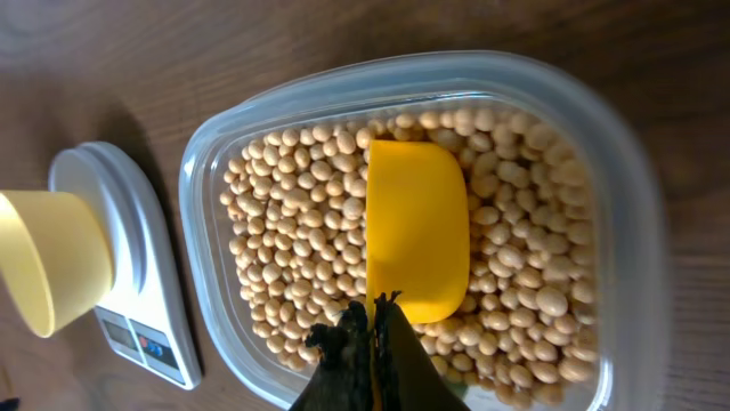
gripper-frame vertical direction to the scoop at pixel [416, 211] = Up.
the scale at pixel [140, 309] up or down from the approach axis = Down.
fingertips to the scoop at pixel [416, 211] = 40 mm.
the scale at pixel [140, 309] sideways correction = 194 mm left.
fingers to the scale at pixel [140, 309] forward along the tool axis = 181 mm.
